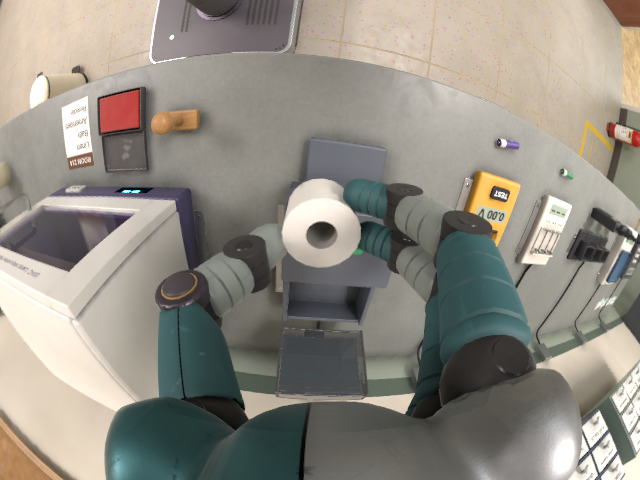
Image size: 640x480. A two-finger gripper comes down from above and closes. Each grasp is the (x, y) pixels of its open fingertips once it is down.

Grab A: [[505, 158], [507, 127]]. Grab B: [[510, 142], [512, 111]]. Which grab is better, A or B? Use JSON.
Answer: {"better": "A", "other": "finger_hits_object"}

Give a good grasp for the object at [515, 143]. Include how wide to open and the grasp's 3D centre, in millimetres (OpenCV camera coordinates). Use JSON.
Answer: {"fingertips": [[505, 153], [507, 133]], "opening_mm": 36, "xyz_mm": [324, -168, 317]}

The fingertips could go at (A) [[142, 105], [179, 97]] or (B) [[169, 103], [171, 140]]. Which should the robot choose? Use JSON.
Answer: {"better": "B", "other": "misses"}

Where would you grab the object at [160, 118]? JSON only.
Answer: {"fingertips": [[168, 104], [171, 140]]}

